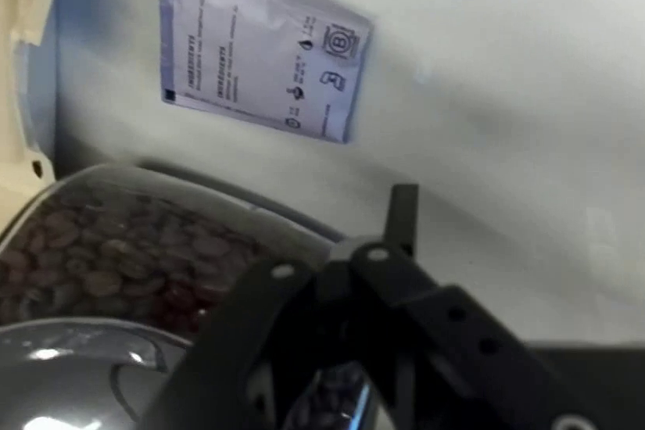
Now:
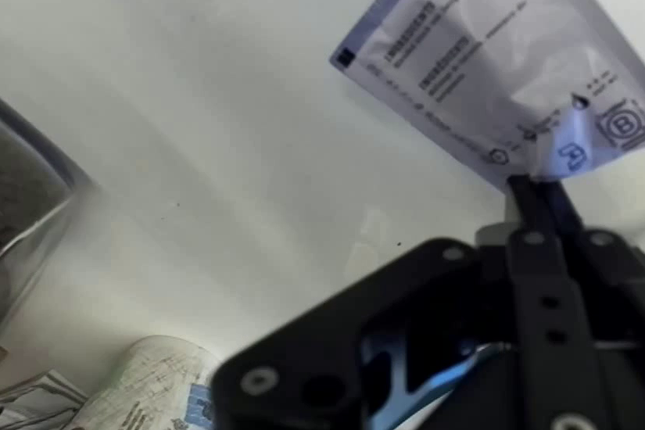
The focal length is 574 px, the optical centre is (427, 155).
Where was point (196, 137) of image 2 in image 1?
[480, 197]
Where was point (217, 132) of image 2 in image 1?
[500, 187]
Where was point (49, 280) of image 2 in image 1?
hidden
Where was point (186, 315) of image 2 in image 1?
hidden
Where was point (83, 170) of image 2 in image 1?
hidden
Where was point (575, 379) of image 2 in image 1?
on the gripper
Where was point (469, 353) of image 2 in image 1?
on the gripper
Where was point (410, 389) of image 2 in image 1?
on the gripper
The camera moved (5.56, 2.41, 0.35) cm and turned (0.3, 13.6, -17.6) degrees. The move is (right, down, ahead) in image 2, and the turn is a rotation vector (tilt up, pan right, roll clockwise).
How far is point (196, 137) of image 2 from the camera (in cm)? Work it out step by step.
In image 1: (480, 197)
Lens distortion: small
Without the rotation = (480, 197) rotated by (-0.3, -13.6, 17.6) degrees = (329, 194)
Disparity in x = 329 − 196 = 133 px
Pixels from centre = 329 − 427 = -98 px
Depth = (focal length × move right − pixels from centre × move ahead) / disparity = (574 × 5.56 − (-98) × 0.35) / 133 = (3191.44 − (-34.3)) / 133 = 3225.74 / 133 = 24.3 cm
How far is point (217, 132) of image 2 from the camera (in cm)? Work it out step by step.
In image 1: (500, 187)
Lens distortion: small
Without the rotation = (500, 187) rotated by (-0.3, -13.6, 17.6) degrees = (352, 190)
Disparity in x = 352 − 217 = 135 px
Pixels from centre = 352 − 427 = -75 px
Depth = (focal length × move right − pixels from centre × move ahead) / disparity = (574 × 5.56 − (-75) × 0.35) / 135 = (3191.44 − (-26.25)) / 135 = 3217.69 / 135 = 23.8 cm
